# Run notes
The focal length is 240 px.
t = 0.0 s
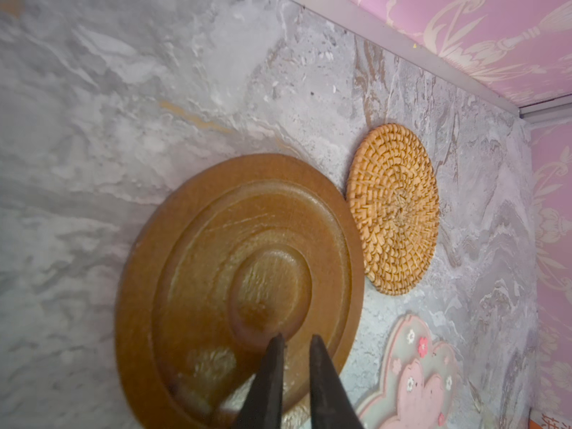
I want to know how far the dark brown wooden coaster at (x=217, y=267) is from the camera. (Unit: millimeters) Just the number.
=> 88
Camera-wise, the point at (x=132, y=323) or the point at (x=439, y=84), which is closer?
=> point at (x=132, y=323)
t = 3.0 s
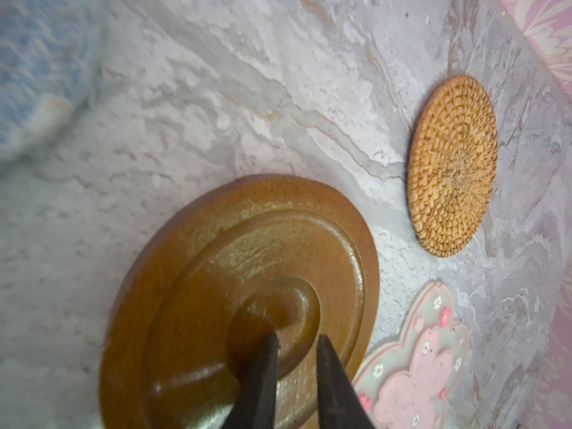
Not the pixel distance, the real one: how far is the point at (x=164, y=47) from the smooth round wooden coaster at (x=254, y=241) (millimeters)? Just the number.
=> 59
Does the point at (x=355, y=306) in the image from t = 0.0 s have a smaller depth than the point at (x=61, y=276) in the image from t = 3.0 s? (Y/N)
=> N.
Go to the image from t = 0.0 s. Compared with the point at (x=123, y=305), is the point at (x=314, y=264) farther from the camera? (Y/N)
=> Y.
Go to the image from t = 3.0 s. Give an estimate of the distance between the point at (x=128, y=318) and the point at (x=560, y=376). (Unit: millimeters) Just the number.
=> 737
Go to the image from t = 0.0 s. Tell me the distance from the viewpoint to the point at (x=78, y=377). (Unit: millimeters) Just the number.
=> 74
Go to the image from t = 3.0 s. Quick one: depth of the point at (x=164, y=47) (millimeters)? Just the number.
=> 69
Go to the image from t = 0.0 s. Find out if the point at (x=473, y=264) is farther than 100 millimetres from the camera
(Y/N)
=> Y.
